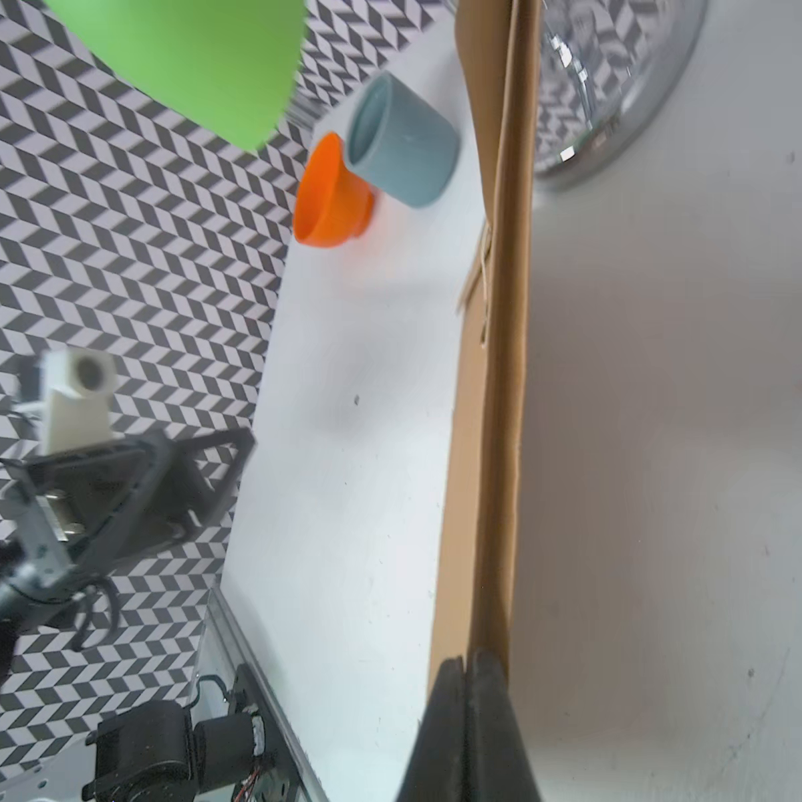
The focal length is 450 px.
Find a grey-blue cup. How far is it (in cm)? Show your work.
Position in the image: (400, 143)
Edge pixels: (353, 113), (451, 171)
Span in the image = sqrt((451 - 353)^2 + (171 - 113)^2) = 114 px
True span: about 9.3 cm
Depth = focal length * true span / span in the image = 450 * 9.3 / 114 = 36.7 cm
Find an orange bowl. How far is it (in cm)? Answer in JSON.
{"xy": [333, 196], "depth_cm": 44.0}
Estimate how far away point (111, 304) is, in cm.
59.0
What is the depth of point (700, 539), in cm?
19.1
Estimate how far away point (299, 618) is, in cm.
44.2
